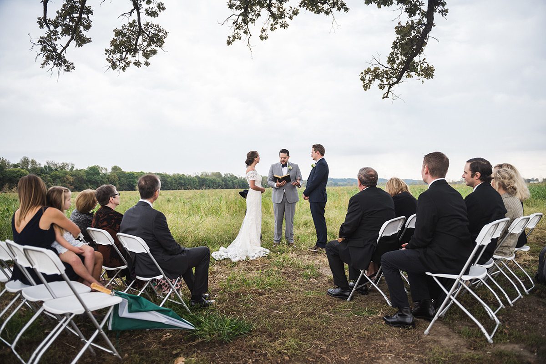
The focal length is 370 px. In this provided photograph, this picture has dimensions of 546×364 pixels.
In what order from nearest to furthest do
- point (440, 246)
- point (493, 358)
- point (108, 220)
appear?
point (493, 358) → point (440, 246) → point (108, 220)

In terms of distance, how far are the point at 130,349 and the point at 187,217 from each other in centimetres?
662

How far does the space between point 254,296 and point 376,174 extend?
238cm

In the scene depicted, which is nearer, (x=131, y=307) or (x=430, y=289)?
(x=131, y=307)

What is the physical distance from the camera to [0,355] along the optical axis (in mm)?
3445

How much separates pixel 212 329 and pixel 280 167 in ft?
17.6

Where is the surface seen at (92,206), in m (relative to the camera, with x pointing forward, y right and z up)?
(5.13, -2.49, -0.33)

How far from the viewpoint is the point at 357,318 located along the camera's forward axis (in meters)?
4.41

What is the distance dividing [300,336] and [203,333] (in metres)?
1.01

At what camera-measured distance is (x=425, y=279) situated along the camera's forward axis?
4434mm

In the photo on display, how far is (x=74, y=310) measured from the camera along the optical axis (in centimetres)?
300

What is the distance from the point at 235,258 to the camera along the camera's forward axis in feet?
24.5

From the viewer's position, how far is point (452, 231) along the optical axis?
156 inches

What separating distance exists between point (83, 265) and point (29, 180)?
40.2 inches

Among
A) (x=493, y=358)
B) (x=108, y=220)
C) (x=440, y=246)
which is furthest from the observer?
(x=108, y=220)

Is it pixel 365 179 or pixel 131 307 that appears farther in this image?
pixel 365 179

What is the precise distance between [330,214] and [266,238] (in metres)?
4.52

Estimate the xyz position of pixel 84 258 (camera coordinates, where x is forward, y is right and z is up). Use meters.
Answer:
(4.20, -2.12, -0.86)

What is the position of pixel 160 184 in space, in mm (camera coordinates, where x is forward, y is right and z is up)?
(4535, -1369, -30)

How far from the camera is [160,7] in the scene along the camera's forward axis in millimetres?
12086

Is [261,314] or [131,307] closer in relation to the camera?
[131,307]

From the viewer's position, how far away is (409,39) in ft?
37.7

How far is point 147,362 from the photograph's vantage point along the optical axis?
3377mm
